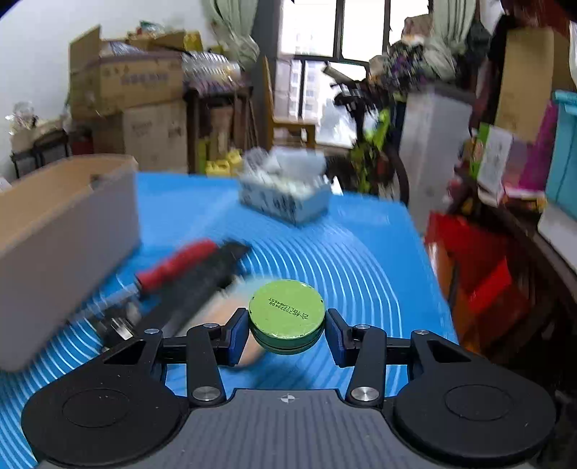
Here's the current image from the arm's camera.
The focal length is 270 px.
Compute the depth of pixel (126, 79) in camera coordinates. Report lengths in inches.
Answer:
27.9 inches
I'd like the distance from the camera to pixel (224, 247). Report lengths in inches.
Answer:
11.3 inches
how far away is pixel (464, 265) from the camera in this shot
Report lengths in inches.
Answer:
30.7 inches
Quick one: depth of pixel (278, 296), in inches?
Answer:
5.5 inches
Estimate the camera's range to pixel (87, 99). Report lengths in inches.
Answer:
26.1 inches
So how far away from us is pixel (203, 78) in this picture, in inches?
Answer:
42.6 inches
